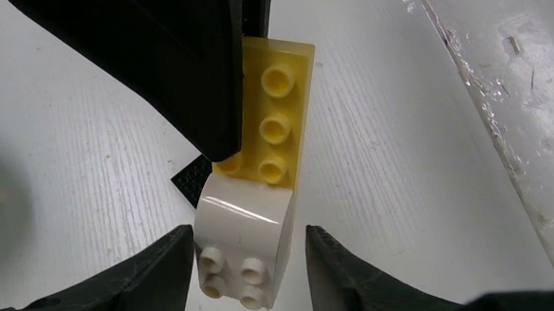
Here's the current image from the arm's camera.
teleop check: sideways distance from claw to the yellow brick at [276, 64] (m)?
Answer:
Maybe 0.010 m to the right.
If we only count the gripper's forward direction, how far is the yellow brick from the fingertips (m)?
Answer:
Around 0.014 m to go.
